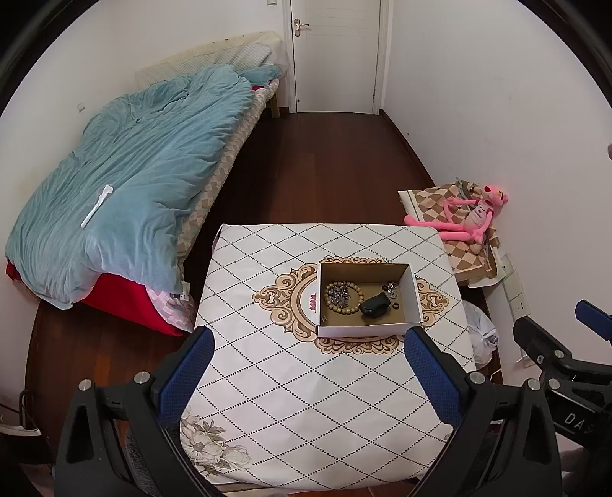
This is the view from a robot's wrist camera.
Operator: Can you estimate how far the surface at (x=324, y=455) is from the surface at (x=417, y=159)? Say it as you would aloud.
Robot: One hundred seventy-two centimetres
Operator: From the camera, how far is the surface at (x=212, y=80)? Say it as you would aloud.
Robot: One hundred twelve centimetres
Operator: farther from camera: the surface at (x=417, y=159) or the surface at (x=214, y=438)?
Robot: The surface at (x=417, y=159)
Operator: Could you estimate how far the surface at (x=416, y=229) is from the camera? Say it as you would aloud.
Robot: Fifty-six centimetres
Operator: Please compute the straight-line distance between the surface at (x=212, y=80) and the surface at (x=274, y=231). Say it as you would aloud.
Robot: One hundred thirty-seven centimetres
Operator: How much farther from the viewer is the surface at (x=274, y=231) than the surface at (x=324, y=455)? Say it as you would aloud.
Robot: Twenty-seven centimetres
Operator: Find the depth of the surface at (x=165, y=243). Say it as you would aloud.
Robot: Forty-six centimetres
